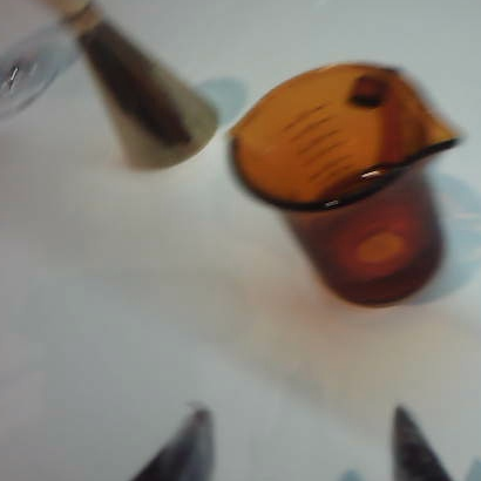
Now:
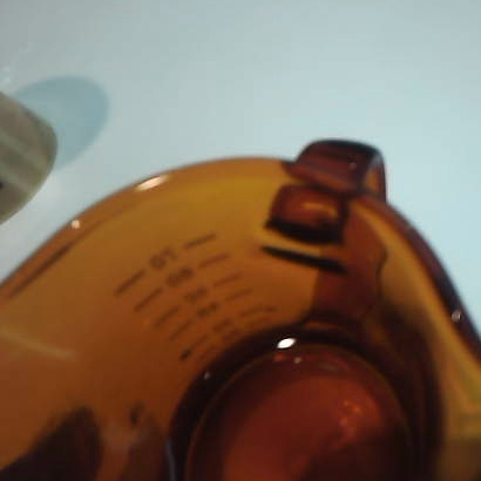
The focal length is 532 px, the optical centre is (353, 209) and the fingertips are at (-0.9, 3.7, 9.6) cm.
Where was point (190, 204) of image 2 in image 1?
[318, 90]
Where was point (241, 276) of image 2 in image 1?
[338, 131]
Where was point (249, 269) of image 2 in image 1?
[342, 126]
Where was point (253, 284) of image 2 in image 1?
[344, 138]
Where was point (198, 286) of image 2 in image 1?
[319, 134]
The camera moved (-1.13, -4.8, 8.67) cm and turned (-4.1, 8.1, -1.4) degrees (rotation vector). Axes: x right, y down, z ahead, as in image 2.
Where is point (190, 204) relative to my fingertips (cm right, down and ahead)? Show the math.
Match in image 1: (318, 90)
Lens distortion: small
Corrected for the turn = (318, 90) rotated by (4.1, -8.1, 1.4) degrees = (243, 45)
Parallax in y = 45 - 204 = -159 px
Pixels from centre = 45 - 209 = -164 px
Depth = (focal length × move down - pixels from centre × move ahead) / parallax = (532 × (-4.8) - (-164) × 8.67) / (-159) = (-2553.6 - (-1421.88)) / (-159) = -1131.72 / (-159) = 7.1 cm
Right of the camera = (x - centre x) × depth / focal length = (190 - 353) × 7.1 / 532 = -2.2 cm
Down from the camera = (y - centre y) × depth / focal length = (204 - 209) × 7.1 / 532 = -0.1 cm
Offset = (right, down, depth) - fingertips = (-2.2, -0.1, 7.1) - (-0.9, 3.7, 9.6) = (-1.3, -3.8, -2.5) cm
Would the fingertips close on that exact spot? no
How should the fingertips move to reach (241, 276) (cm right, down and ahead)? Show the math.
Match in image 1: (338, 131)
Lens distortion: small
Corrected for the turn = (338, 131) rotated by (4.1, -8.1, 1.4) degrees = (264, 89)
Parallax in y = 89 - 276 = -187 px
Pixels from centre = 89 - 209 = -120 px
Depth = (focal length × move down - pixels from centre × move ahead) / parallax = (532 × (-4.8) - (-120) × 8.67) / (-187) = (-2553.6 - (-1040.4)) / (-187) = -1513.2 / (-187) = 8.1 cm
Right of the camera = (x - centre x) × depth / focal length = (241 - 353) × 8.1 / 532 = -1.7 cm
Down from the camera = (y - centre y) × depth / focal length = (276 - 209) × 8.1 / 532 = 1.0 cm
Offset = (right, down, depth) - fingertips = (-1.7, 1.0, 8.1) - (-0.9, 3.7, 9.6) = (-0.8, -2.7, -1.5) cm
Would the fingertips close on that exact spot? no
